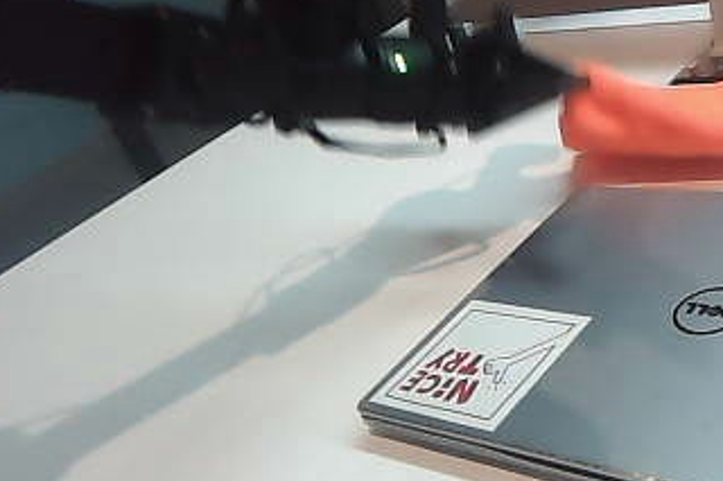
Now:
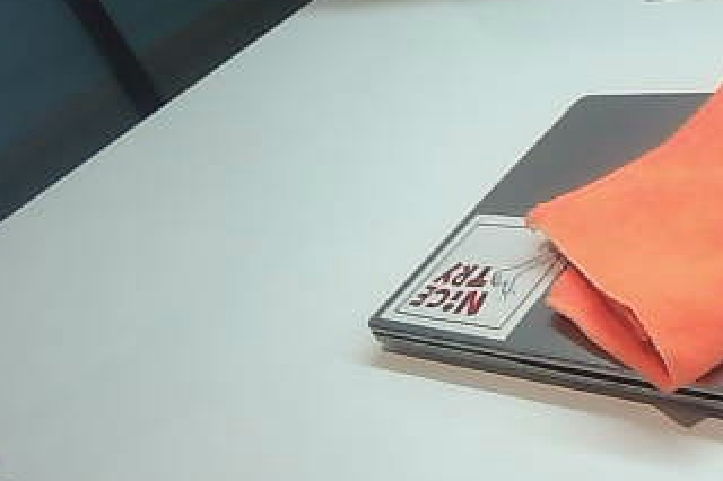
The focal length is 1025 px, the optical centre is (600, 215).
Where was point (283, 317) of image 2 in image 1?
[272, 393]
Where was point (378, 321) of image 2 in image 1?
[367, 405]
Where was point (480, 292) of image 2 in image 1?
[471, 380]
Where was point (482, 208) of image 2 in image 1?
[476, 295]
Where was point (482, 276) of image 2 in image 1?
[474, 364]
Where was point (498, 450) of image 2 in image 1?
out of view
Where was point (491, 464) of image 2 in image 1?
out of view
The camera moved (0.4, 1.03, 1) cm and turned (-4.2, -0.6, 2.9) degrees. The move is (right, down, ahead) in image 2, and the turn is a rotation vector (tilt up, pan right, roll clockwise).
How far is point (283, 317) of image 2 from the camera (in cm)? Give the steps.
Same point in image 1: (272, 393)
Lens distortion: small
Corrected for the turn = (272, 393) rotated by (4.2, 0.6, -2.9) degrees = (295, 332)
Shift in y = 332 - 317 = 15 px
Pixels from centre = 332 - 215 = 117 px
Depth = (focal length * move down - pixels from centre * move ahead) / shift = (1025 * 1.03 - 117 * 1) / 15 = (1055.75 - 117) / 15 = 938.75 / 15 = 62.6 cm
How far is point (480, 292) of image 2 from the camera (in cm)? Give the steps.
Same point in image 1: (471, 380)
Lens distortion: small
Corrected for the turn = (471, 380) rotated by (4.2, 0.6, -2.9) degrees = (490, 310)
Shift in y = 310 - 292 = 18 px
Pixels from centre = 310 - 215 = 95 px
Depth = (focal length * move down - pixels from centre * move ahead) / shift = (1025 * 1.03 - 95 * 1) / 18 = (1055.75 - 95) / 18 = 960.75 / 18 = 53.4 cm
